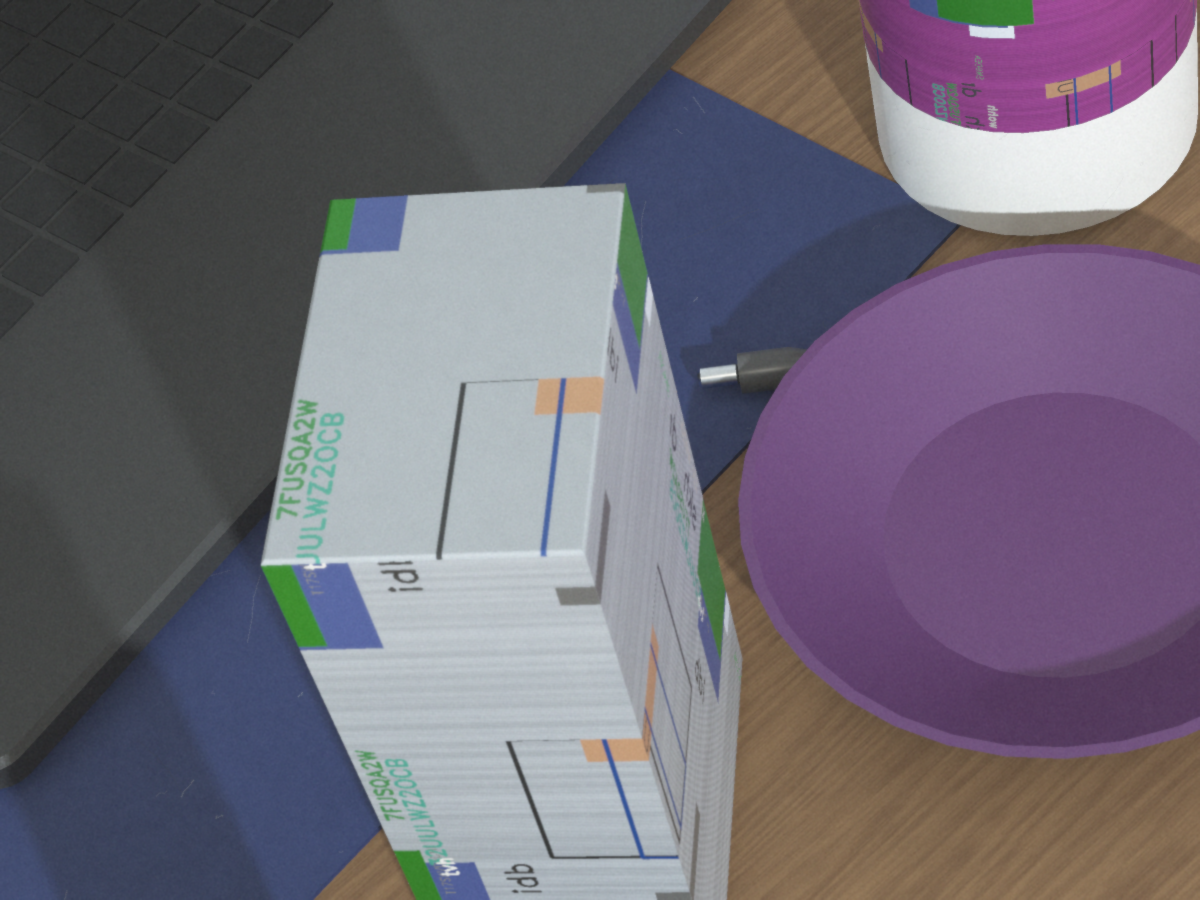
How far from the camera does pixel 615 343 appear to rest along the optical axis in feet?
1.793

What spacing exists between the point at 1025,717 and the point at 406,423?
19.6cm

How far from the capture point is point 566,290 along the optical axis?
0.548 m

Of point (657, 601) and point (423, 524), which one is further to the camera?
point (657, 601)

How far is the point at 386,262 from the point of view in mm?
561

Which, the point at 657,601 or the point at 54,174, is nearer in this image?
the point at 657,601

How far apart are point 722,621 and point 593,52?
8.62 inches

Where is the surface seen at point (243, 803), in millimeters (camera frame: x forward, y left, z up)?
(698, 87, -87)

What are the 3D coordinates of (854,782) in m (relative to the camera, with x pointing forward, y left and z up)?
(0.674, -0.060, -0.079)

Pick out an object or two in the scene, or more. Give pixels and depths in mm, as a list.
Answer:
- plug (752, 370): 741 mm
- plate (995, 502): 711 mm

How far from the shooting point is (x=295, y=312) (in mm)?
778

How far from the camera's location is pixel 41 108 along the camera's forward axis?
2.777ft

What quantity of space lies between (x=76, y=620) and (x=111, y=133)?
0.569 ft

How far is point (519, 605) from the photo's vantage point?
0.524 meters

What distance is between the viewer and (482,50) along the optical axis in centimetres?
82.8

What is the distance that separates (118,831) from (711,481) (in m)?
0.174

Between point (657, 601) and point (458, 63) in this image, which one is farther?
point (458, 63)

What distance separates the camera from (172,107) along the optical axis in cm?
83.7
